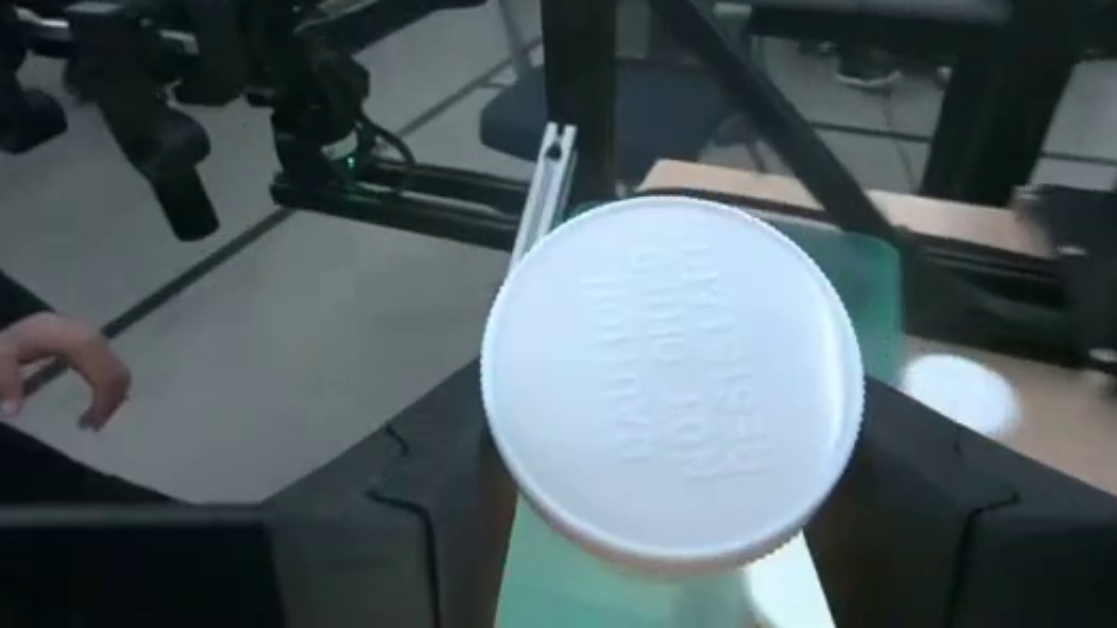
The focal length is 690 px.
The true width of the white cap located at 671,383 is 4.2 centimetres.
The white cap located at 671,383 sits 7.6 centimetres from the camera.
